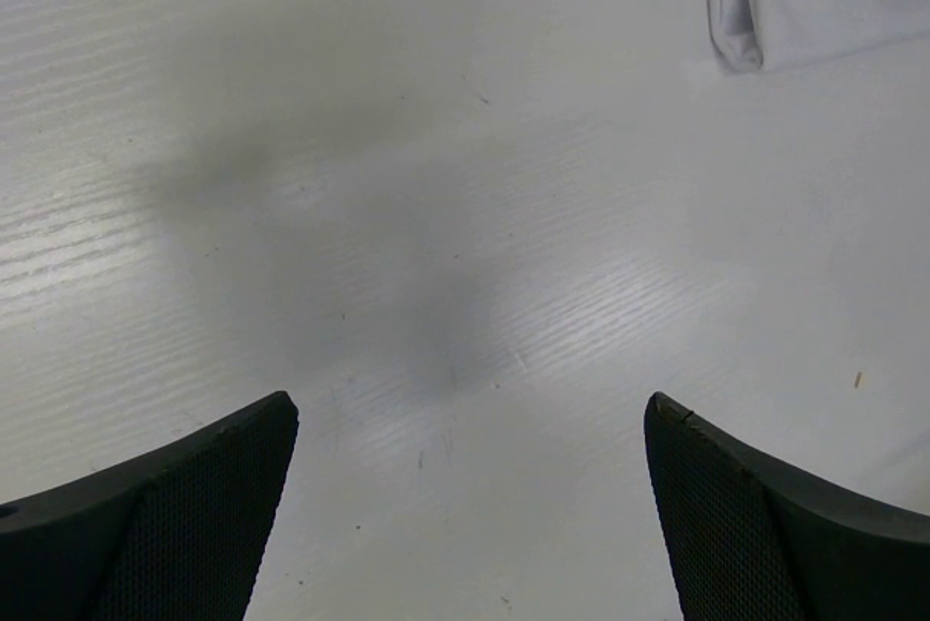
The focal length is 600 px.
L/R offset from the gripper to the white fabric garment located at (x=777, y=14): Right: 14.3 cm
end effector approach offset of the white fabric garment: 22.3 cm
